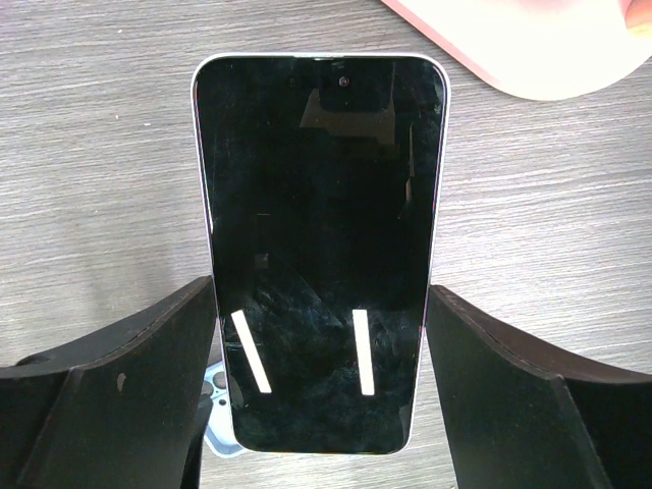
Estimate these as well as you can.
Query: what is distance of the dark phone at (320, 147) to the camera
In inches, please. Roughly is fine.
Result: 5
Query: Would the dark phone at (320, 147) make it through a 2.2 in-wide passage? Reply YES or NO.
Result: NO.
